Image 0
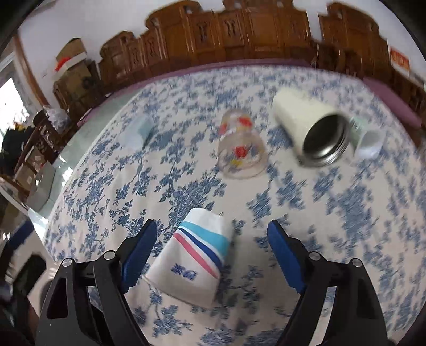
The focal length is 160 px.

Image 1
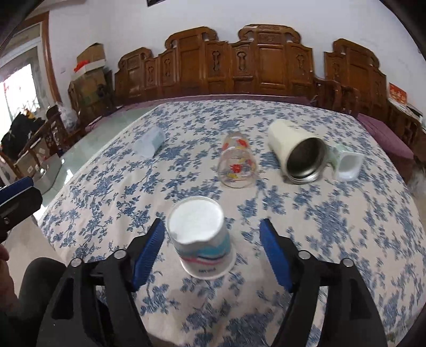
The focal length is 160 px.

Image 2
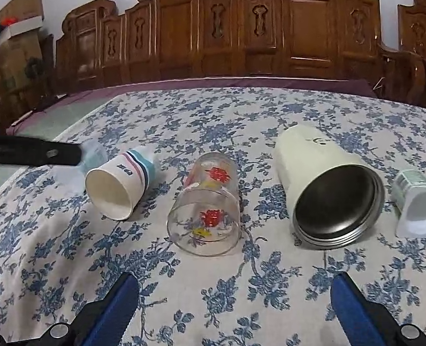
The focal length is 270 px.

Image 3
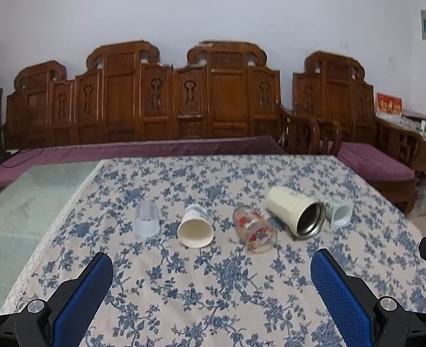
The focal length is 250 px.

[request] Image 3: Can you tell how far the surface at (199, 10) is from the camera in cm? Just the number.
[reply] 138.7
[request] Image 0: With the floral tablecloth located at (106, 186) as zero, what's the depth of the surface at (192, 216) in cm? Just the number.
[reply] -13.2
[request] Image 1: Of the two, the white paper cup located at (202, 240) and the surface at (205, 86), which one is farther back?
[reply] surface at (205, 86)
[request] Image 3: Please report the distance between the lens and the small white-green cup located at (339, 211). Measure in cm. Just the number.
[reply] 53.6
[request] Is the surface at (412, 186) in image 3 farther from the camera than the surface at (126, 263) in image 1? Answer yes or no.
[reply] yes
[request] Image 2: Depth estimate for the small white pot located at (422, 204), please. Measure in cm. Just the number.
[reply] 20.7
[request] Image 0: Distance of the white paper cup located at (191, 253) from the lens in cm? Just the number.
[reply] 12.6
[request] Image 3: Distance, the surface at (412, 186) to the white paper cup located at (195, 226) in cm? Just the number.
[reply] 142.4
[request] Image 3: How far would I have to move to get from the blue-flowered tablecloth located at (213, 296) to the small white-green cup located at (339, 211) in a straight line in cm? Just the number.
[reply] 36.5
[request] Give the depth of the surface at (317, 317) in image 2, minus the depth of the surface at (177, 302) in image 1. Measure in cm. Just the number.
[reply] 2.4
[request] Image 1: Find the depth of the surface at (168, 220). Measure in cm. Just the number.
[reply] 14.6
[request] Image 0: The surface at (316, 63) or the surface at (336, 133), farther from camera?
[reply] surface at (316, 63)
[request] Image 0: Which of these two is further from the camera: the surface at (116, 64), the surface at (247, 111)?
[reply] surface at (116, 64)
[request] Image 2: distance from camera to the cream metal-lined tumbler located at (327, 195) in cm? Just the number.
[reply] 24.5
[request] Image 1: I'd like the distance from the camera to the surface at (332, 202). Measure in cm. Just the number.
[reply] 22.5
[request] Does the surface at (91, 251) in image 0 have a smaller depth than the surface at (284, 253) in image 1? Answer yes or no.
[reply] no
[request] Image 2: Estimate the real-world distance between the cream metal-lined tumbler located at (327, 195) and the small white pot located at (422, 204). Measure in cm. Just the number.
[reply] 10.6
